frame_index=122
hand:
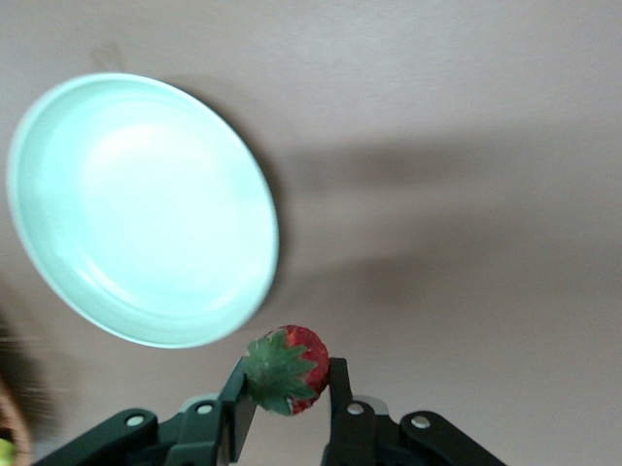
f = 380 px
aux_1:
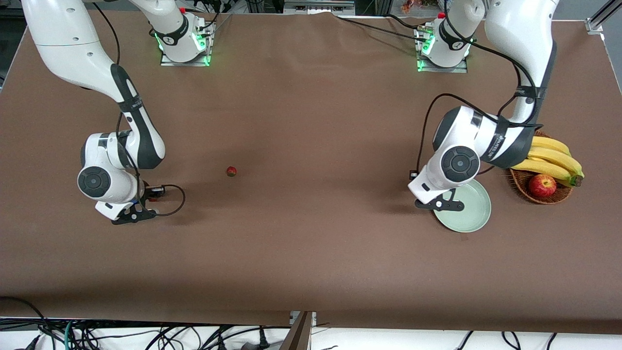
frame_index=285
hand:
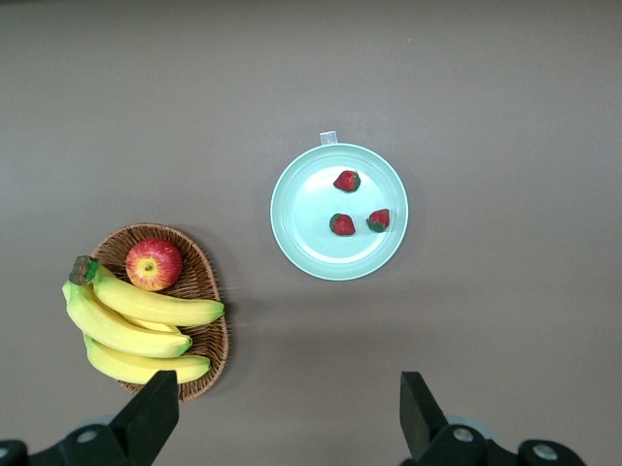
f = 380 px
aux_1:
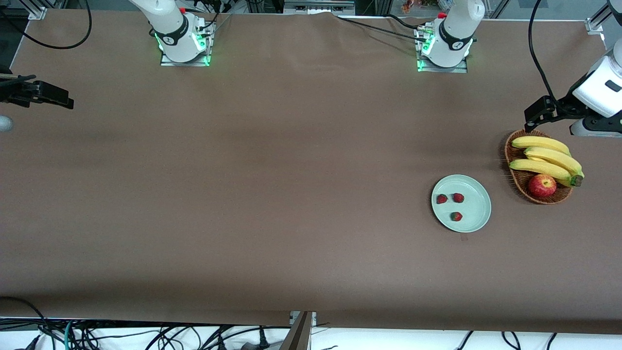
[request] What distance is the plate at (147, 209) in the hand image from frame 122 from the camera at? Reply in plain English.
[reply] Roughly 10.9 inches from the viewpoint.
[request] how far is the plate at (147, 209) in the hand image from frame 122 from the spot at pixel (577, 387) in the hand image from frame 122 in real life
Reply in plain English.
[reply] Roughly 13.4 inches.
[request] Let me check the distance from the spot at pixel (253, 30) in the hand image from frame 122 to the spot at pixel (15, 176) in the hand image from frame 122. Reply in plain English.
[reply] I'd say 7.7 inches.
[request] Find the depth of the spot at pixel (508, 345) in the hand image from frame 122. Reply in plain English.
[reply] Its depth is about 10.6 inches.
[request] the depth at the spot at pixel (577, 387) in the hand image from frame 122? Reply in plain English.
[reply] Looks like 10.6 inches.
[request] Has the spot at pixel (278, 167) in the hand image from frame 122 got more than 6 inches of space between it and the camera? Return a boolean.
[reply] true
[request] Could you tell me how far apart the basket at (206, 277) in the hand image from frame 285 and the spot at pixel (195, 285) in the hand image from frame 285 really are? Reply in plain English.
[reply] It's about 1.1 inches.
